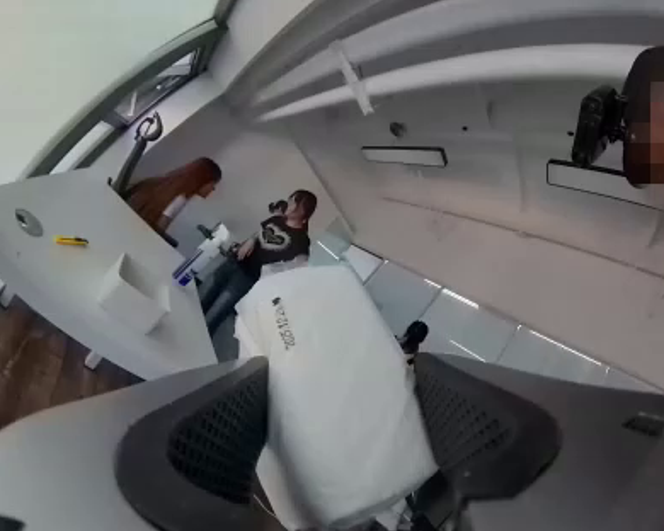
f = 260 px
- the surface at (518, 247) depth estimate: 283.7 cm
- the surface at (269, 160) camera range: 335.0 cm
- the surface at (154, 46) z distance from camera: 91.5 cm
- the surface at (523, 174) distance to camera: 215.4 cm
- estimated depth of the surface at (300, 278): 11.4 cm
